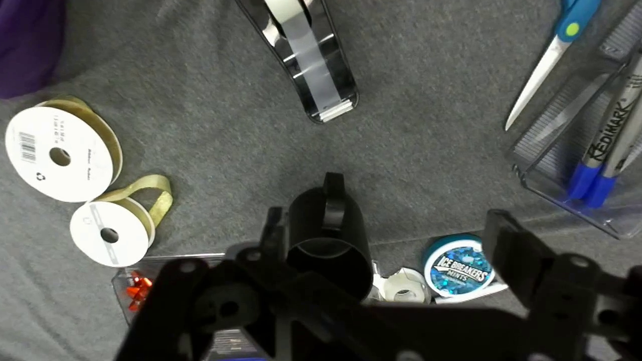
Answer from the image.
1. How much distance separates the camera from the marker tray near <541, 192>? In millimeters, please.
Roughly 376 mm from the viewpoint.
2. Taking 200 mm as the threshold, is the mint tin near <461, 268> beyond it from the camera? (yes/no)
yes
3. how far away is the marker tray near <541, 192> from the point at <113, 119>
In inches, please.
Just about 17.2 in.
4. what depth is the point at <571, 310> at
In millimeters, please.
It's about 87 mm away.
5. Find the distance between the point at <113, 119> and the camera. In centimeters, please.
It's about 36.3 cm away.
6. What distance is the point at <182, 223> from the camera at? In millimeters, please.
It's about 418 mm away.
